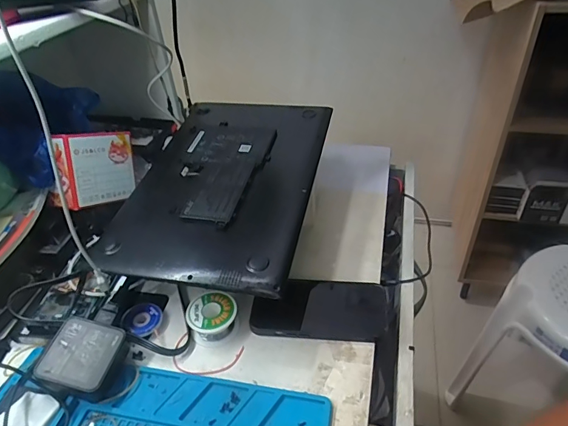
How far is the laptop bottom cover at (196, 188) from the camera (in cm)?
53.8
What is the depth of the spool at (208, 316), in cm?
45.4
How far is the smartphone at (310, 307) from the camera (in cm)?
46.9
